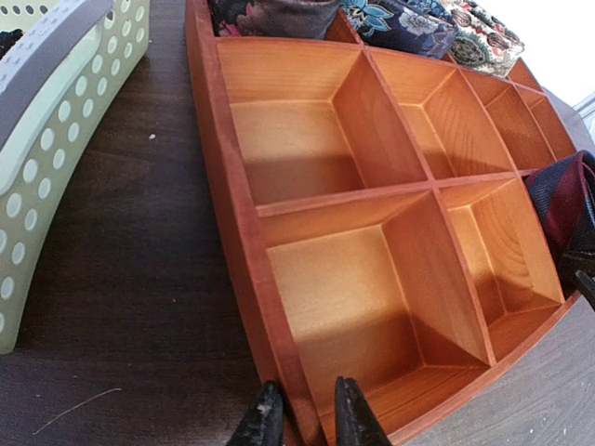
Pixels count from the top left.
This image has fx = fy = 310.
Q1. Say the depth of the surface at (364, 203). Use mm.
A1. Approximately 127 mm.

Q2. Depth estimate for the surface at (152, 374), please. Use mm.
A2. Approximately 114 mm.

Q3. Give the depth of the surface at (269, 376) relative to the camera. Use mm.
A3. Approximately 103 mm.

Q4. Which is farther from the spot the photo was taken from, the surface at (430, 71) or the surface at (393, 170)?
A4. The surface at (430, 71).

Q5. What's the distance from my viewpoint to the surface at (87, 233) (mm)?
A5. Approximately 122 mm.

